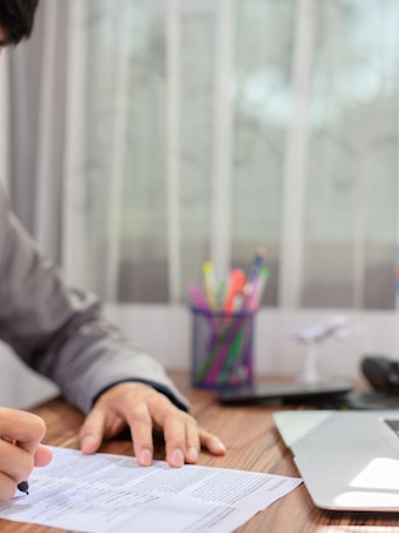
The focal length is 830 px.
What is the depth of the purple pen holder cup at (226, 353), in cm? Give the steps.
Edges: (222, 312), (222, 389)
Real size ≈ 12.5 cm
Apparent size = 389 - 312 = 77 px
Distance from the camera = focal length · real size / apparent size = 830 · 12.5 / 77 = 134.7 cm
